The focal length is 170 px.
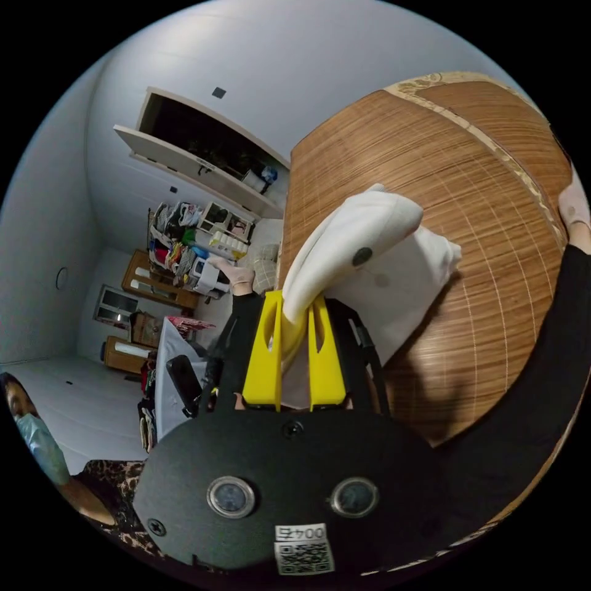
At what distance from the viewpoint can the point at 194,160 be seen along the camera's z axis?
3.980ft

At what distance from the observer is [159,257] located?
9.121 ft

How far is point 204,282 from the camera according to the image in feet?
8.433

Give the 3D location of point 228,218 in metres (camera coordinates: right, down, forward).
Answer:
(-1.163, -1.347, 2.552)

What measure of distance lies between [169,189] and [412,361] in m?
3.517

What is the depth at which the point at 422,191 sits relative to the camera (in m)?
0.342

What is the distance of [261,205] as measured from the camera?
2067 millimetres

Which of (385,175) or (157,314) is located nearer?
(385,175)

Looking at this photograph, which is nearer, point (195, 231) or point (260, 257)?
point (260, 257)

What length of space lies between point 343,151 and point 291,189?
353mm

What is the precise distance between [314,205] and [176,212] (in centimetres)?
280.9

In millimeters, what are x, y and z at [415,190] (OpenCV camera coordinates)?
(331, -307, 358)

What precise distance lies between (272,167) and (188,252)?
8.370ft

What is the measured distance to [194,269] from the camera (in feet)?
8.099

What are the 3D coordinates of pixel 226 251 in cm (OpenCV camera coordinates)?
(-121.5, -81.8, 270.8)

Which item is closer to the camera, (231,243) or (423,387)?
(423,387)

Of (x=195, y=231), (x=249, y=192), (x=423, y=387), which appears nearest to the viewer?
(x=423, y=387)

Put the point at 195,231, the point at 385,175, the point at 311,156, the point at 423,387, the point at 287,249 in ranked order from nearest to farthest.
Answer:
the point at 423,387 → the point at 385,175 → the point at 287,249 → the point at 311,156 → the point at 195,231

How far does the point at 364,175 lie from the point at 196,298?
492.6 cm

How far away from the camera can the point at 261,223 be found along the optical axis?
2.783 m

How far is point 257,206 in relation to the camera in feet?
7.175

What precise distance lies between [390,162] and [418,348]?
59.8cm

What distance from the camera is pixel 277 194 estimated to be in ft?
9.362
